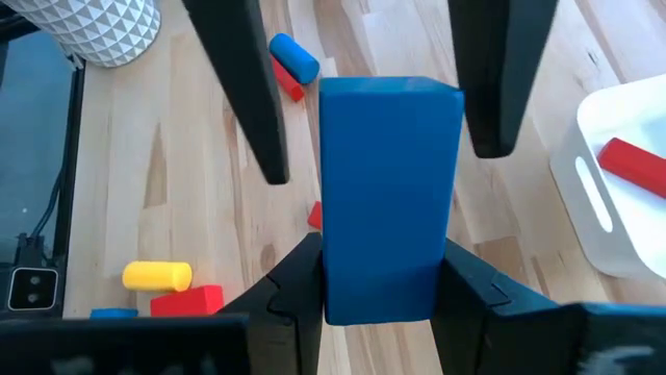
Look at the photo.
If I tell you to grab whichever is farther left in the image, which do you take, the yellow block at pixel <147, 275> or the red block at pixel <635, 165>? the yellow block
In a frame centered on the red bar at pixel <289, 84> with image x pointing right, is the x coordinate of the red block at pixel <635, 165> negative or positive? positive
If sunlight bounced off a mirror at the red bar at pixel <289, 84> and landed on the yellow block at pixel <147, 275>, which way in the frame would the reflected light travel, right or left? left
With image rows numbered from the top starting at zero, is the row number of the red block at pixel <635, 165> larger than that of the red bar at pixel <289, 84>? yes
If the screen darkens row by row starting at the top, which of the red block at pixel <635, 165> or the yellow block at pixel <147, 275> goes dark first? the red block
